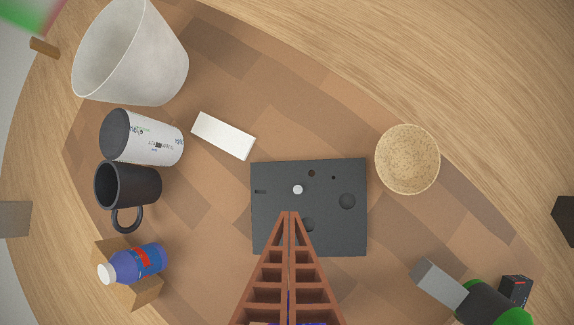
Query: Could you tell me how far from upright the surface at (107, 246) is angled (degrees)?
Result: 0
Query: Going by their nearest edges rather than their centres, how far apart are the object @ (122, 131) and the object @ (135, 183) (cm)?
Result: 0.9
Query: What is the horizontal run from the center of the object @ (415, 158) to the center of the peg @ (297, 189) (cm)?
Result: 13.8
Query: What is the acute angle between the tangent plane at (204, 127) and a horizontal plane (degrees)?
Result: 0
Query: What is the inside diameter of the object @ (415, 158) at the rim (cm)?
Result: 8.0
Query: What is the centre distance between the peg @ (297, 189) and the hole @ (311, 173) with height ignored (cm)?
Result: 2.6
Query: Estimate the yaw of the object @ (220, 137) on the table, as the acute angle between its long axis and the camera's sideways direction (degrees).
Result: 27
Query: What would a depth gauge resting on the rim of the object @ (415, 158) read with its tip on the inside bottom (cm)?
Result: 2.5
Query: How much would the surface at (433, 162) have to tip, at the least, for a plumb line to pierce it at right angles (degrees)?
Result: 57
